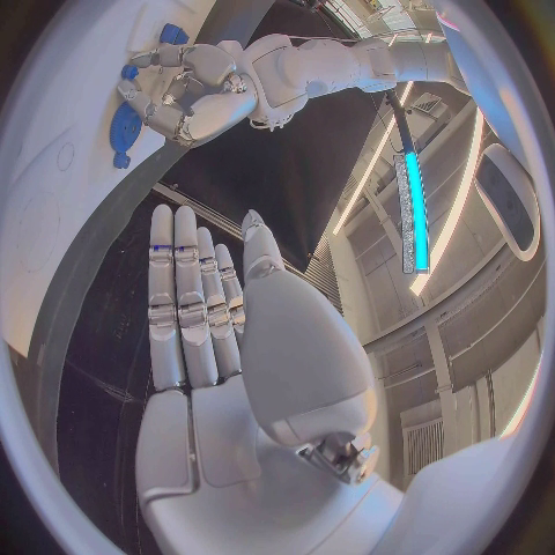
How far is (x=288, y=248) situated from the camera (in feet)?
3.84

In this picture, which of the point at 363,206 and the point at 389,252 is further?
the point at 363,206

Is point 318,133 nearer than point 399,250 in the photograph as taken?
Yes

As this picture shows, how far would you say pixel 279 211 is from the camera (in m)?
1.02

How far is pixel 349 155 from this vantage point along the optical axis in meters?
0.87

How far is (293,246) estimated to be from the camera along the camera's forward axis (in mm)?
1171

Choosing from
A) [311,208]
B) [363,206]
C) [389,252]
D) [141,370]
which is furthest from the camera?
[363,206]

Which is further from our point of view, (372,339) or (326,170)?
(372,339)

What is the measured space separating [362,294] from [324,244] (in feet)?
3.67

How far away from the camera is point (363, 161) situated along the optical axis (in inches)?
113.27

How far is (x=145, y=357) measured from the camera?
506mm

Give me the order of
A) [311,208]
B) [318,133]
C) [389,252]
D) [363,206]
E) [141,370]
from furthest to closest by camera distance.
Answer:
[363,206], [389,252], [311,208], [318,133], [141,370]

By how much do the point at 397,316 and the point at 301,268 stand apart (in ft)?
7.06

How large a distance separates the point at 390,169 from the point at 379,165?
0.26 meters

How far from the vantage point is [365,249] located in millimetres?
2813

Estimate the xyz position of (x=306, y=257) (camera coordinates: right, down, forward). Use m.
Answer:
(0.284, -0.125, 1.234)

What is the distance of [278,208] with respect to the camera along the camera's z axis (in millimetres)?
1013

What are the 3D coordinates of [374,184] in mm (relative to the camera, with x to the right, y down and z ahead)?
(2146, -1553, 2637)

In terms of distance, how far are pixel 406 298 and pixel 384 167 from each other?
222.6cm

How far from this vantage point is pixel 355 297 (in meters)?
2.22

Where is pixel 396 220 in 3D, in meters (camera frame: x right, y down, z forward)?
(2.205, -0.804, 2.177)

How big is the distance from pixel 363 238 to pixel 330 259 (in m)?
1.44

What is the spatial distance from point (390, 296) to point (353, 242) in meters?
1.25
